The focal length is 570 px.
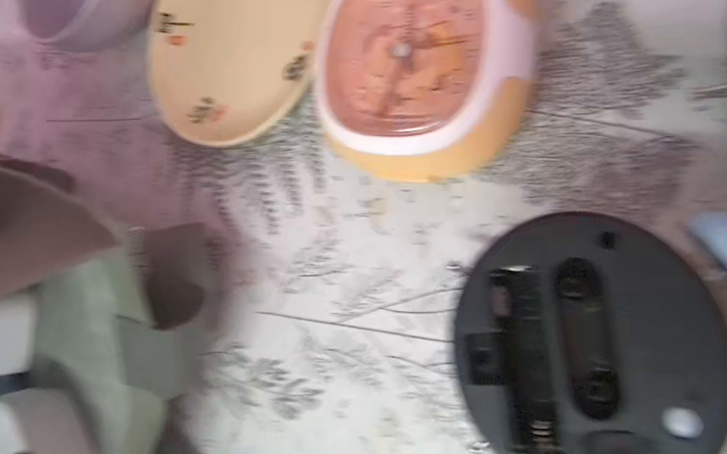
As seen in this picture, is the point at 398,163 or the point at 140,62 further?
the point at 140,62

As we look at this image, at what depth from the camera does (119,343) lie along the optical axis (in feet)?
0.934

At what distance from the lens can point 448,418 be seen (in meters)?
0.263

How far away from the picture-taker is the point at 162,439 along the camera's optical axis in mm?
348

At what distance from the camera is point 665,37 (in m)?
0.199

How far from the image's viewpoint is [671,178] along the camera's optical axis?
0.227 m

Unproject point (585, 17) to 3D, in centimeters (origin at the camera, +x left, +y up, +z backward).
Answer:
(-9.5, 8.6, -24.7)

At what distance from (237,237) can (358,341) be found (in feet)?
0.320

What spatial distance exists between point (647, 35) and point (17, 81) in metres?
0.504

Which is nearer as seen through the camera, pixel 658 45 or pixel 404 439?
pixel 658 45

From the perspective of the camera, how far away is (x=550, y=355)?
0.193 metres

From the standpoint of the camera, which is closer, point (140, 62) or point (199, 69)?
point (199, 69)

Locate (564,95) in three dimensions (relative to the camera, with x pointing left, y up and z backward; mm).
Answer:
(-86, 54, -249)

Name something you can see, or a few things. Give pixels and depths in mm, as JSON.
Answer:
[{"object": "twin-bell clock", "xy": [592, 355], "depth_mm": 188}]

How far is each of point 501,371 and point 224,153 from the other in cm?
21.5

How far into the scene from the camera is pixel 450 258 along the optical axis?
0.879 feet

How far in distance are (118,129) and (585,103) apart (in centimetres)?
31.7

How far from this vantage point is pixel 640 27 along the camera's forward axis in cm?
20.0
